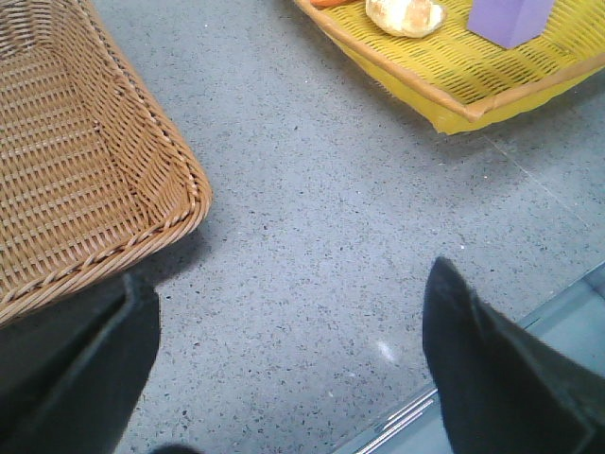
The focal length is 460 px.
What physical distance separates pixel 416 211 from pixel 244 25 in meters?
0.304

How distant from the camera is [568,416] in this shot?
6.5cm

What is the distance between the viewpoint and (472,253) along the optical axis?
0.361 meters

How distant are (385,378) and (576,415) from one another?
0.819 ft

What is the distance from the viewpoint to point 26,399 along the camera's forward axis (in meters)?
0.064

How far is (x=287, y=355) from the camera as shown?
30.4cm

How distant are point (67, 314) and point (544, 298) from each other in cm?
34.1

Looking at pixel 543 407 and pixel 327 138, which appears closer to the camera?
pixel 543 407

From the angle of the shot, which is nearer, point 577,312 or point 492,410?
point 492,410

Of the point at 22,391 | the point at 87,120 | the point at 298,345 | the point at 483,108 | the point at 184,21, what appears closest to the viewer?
the point at 22,391

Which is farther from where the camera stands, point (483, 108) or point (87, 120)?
point (87, 120)

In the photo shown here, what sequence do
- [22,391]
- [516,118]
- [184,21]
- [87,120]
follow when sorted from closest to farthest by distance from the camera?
1. [22,391]
2. [87,120]
3. [516,118]
4. [184,21]

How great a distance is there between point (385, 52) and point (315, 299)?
29.4 centimetres

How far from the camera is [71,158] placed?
0.374m

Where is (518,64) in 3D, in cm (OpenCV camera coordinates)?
(22.7, -14.9, 49.2)

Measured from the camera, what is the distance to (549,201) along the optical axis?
0.396 metres

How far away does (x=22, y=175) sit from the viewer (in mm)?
361

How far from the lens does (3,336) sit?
30.0 centimetres

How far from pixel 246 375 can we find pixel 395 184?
7.84 inches

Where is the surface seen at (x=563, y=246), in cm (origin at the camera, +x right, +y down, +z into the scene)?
(20.6, 3.2, 37.0)

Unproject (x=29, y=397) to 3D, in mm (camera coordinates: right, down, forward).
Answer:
(-38, 27, 65)

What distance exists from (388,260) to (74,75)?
32.7 centimetres

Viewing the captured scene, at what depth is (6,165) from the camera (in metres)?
0.366
